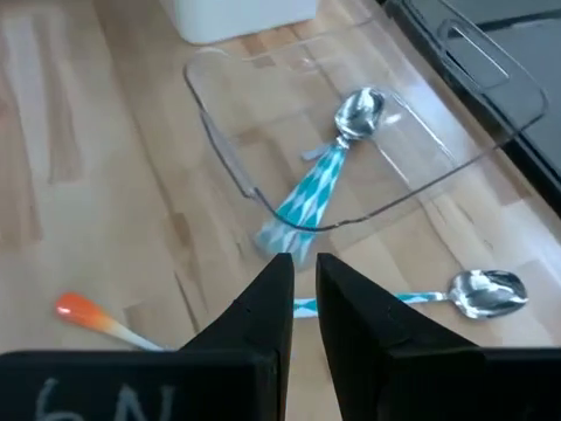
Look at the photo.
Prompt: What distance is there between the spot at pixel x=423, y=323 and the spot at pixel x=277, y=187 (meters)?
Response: Somewhere around 0.290m.

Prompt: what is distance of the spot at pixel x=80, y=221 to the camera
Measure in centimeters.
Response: Roughly 31.2cm from the viewpoint.

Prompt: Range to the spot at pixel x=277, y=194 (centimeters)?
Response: The camera is 34.9cm from the spot at pixel x=277, y=194.

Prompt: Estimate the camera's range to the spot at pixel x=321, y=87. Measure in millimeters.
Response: About 422mm.

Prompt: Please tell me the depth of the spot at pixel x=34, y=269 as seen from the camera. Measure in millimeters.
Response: Estimated at 289mm.

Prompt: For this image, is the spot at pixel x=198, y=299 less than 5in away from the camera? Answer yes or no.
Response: no

